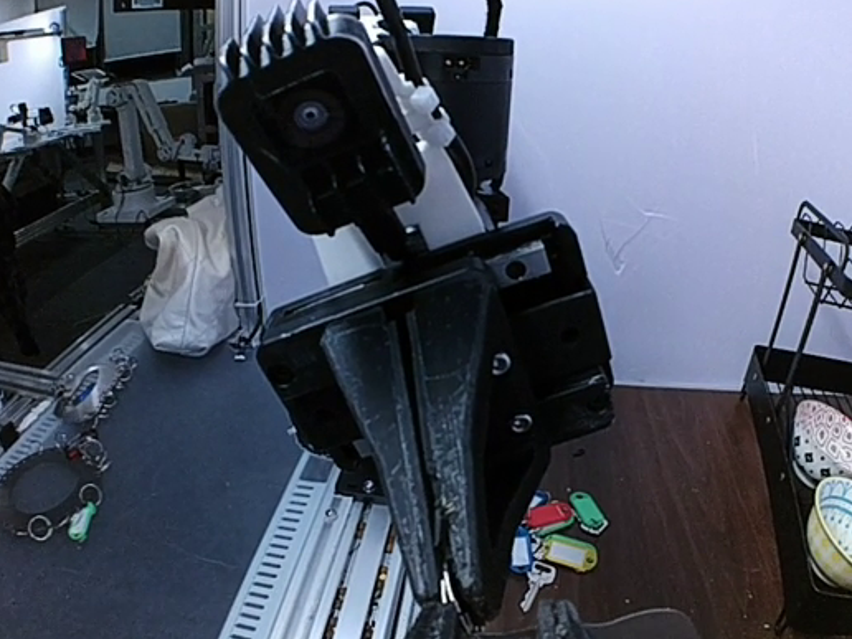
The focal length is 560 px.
Which side of the green tag seen at (593, 522) is its near side to the gripper, right or left, as the camera sees it?
Answer:
left
Is the gripper's left side, from the camera's view, the side facing the red-tagged key seen at (550, 517)?
Answer:
no
